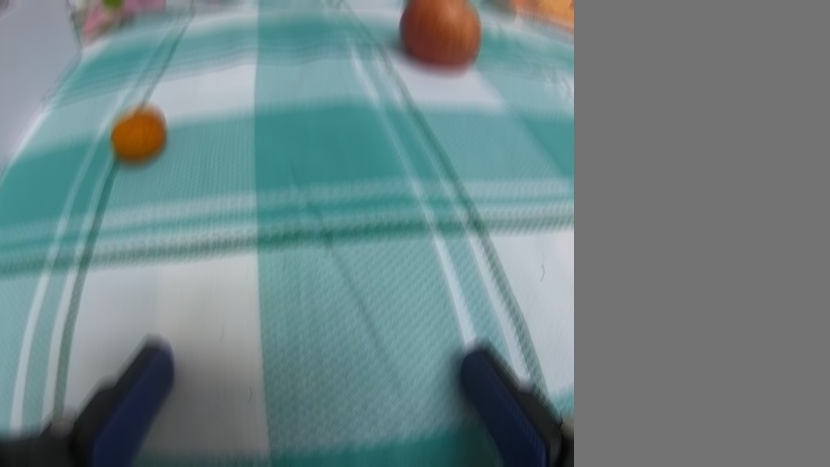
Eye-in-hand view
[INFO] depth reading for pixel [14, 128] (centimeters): 21.2
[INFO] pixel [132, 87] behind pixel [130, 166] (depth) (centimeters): 6.3
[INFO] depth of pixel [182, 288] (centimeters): 13.0
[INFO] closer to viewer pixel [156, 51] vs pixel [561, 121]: pixel [561, 121]
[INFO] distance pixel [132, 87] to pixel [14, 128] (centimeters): 10.2
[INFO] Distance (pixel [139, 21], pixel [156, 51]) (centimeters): 14.7
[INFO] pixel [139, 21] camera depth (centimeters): 37.2
